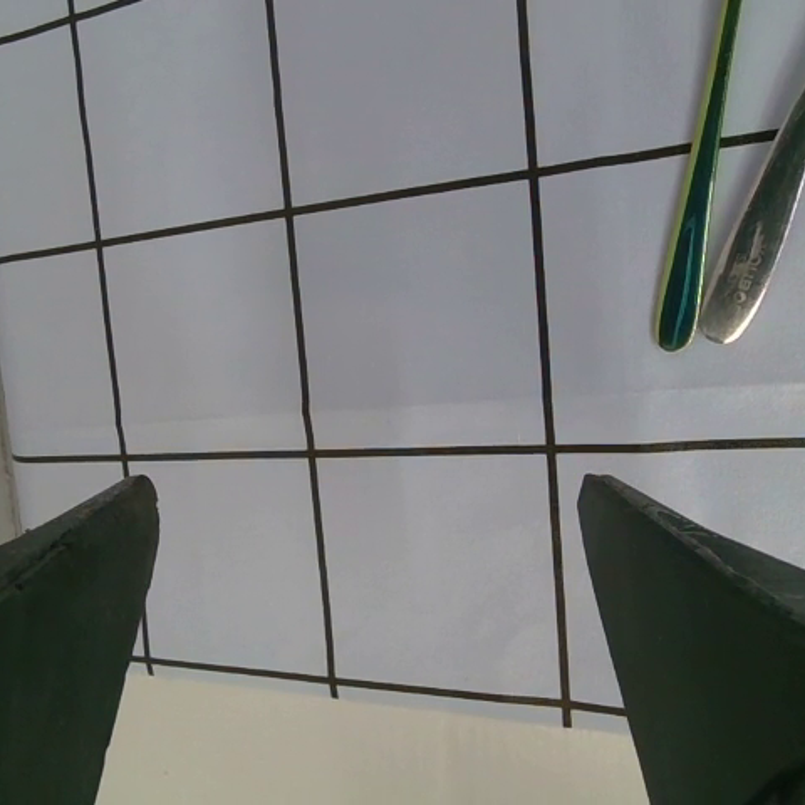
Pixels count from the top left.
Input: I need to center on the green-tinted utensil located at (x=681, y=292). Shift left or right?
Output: right
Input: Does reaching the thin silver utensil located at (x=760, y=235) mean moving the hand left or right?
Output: right
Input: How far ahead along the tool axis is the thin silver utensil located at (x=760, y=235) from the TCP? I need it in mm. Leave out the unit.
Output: 77
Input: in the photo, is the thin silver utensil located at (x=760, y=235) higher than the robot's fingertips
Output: yes
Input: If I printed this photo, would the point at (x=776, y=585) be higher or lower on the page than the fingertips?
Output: lower
